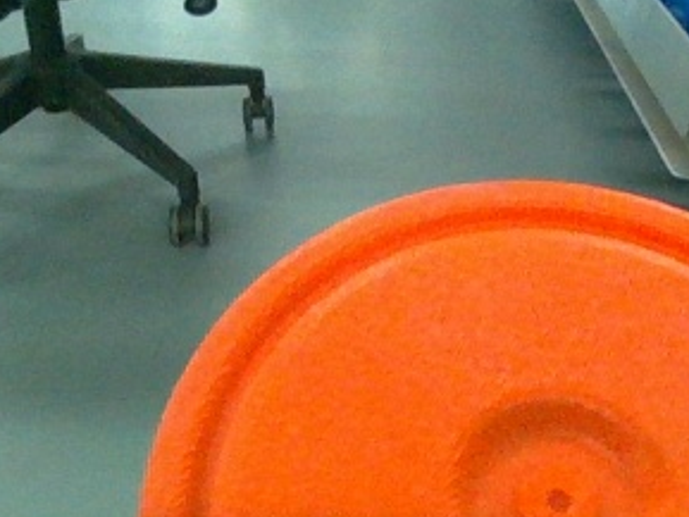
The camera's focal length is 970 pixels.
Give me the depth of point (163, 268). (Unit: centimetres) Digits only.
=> 122.0
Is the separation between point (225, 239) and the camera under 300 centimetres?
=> yes
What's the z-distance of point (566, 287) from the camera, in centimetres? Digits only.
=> 6.6
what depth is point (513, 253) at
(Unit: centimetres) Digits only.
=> 6.7
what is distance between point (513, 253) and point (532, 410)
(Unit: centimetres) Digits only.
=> 1.1
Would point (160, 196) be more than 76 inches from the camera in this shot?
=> no
